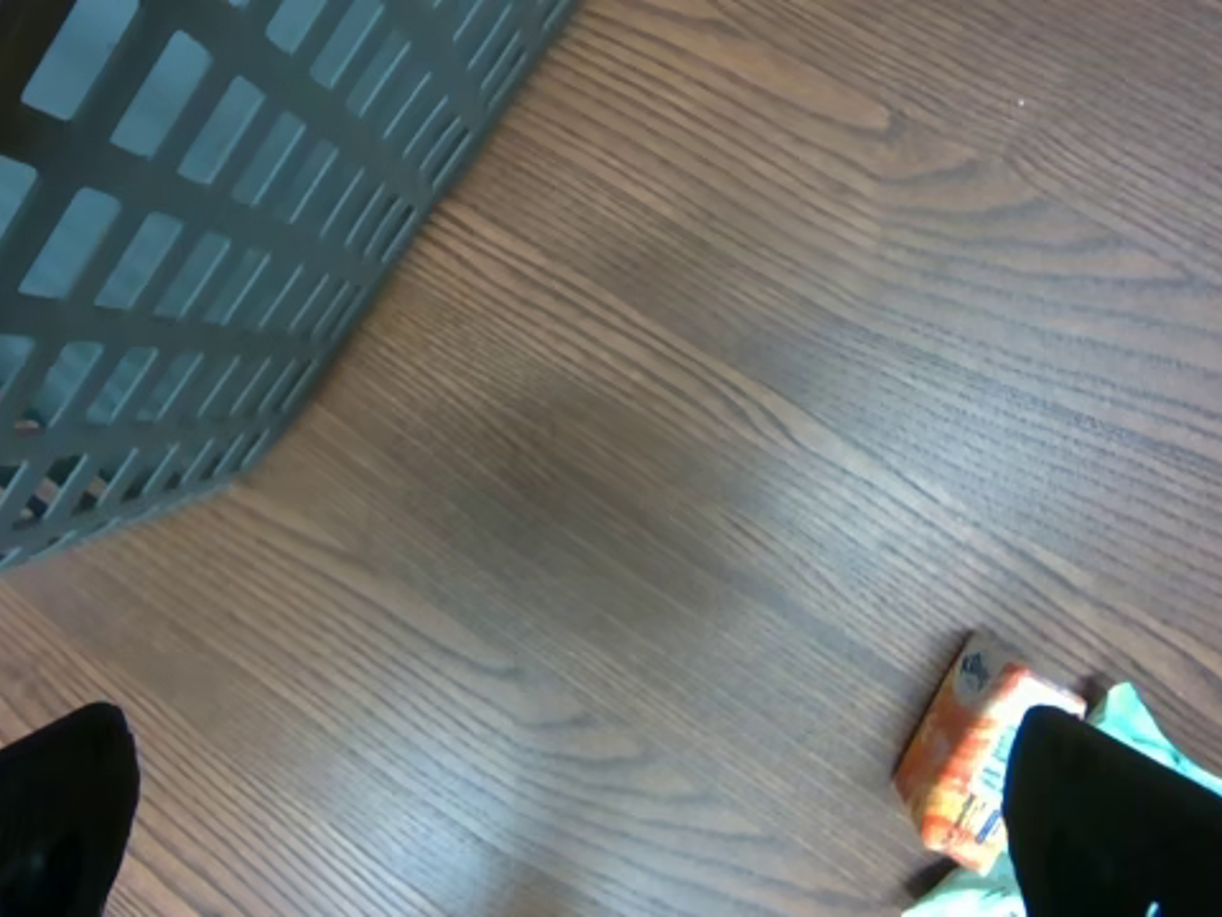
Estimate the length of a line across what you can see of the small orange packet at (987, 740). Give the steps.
Physical span ≈ 7.4 cm
Opposite edges: (925, 847), (1028, 671)
Span in pixels = sqrt((1028 - 925)^2 + (847 - 671)^2) = 204 px
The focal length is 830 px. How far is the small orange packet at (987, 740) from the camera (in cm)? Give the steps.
Distance from the camera = focal length * physical span / span in pixels = 830 * 7.4 / 204 = 30.1 cm
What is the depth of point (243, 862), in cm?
40.3
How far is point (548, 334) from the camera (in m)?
0.366
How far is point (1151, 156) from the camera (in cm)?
32.2
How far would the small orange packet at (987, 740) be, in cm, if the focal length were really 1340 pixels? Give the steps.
Distance from the camera = focal length * physical span / span in pixels = 1340 * 7.4 / 204 = 48.6 cm
